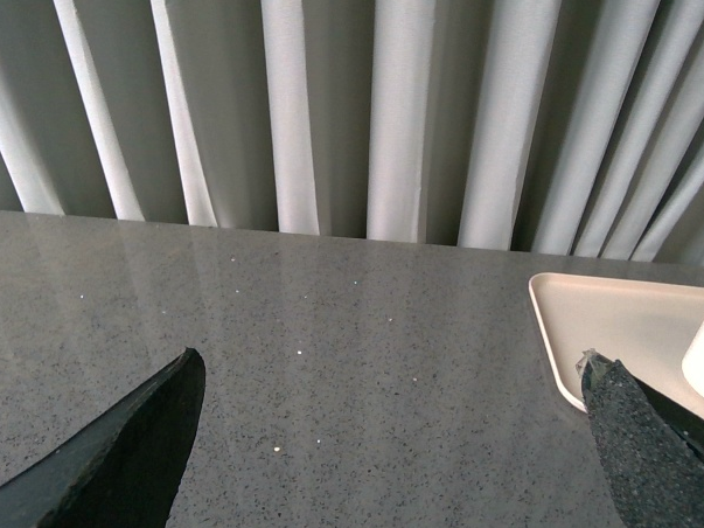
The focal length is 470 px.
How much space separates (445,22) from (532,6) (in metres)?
0.089

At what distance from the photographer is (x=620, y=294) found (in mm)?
560

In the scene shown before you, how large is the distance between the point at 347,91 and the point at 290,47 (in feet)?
0.309

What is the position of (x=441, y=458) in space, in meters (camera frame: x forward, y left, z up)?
(0.358, -0.070, -0.150)

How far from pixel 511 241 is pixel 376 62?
31.9cm

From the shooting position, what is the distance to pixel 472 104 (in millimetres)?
578

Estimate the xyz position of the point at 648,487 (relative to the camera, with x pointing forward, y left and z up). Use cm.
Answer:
(7.9, -5.1, -3.8)

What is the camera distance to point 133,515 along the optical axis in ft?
0.241

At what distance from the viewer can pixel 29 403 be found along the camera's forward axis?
1.294 ft

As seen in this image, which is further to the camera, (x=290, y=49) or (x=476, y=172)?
(x=476, y=172)

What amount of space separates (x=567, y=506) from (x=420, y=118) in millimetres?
422

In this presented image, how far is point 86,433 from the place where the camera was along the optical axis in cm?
7.1

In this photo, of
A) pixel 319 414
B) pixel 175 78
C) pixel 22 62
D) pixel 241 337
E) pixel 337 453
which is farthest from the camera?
pixel 22 62

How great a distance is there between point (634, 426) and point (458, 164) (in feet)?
1.883

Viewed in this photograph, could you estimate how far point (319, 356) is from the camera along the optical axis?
45.3cm

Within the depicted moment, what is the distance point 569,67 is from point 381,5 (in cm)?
22.7

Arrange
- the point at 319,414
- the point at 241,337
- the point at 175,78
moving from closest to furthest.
the point at 319,414 → the point at 241,337 → the point at 175,78

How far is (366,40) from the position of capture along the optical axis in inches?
21.99

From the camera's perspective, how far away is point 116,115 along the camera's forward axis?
0.605 m

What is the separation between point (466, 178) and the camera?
24.79 inches

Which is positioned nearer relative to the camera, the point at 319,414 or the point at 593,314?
the point at 319,414

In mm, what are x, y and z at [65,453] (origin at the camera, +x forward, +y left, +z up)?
(67, 42, -28)

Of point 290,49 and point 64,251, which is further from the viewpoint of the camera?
point 64,251
